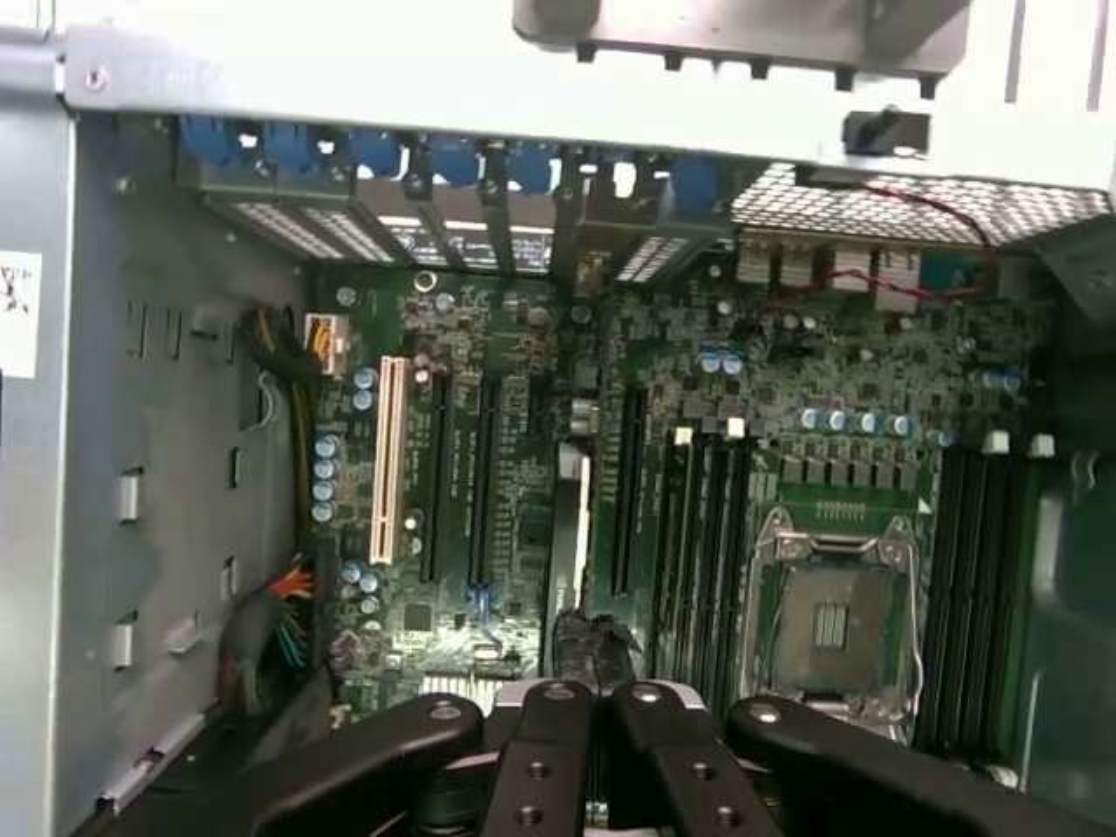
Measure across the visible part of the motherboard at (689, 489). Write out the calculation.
True span ≈ 27.2 cm
Edge pixels: (314, 485), (940, 493)
Apparent span = sqrt((940 - 314)^2 + (493 - 485)^2) = 626 px
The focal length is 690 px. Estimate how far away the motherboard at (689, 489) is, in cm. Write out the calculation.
Distance from the camera = focal length * true span / apparent span = 690 * 27.2 / 626 = 30.0 cm
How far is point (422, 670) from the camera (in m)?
0.297
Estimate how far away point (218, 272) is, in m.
0.212
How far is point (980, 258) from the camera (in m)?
0.279
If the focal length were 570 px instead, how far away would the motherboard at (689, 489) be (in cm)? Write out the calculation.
Distance from the camera = focal length * true span / apparent span = 570 * 27.2 / 626 = 24.8 cm
